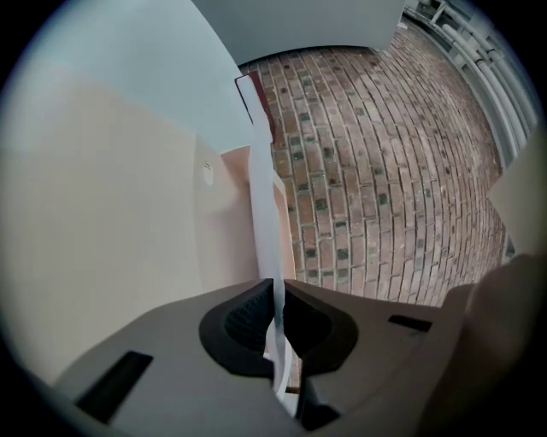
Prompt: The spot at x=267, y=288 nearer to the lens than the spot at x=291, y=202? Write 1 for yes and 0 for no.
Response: 1

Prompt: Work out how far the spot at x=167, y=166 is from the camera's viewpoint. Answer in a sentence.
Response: The depth is 97 mm.

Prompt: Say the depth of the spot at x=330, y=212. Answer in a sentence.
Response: It's roughly 462 mm from the lens.

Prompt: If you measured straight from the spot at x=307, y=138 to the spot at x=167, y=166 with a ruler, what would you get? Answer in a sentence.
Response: It's about 513 mm.

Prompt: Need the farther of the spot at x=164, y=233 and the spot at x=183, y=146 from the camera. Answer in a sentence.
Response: The spot at x=183, y=146 is the more distant one.

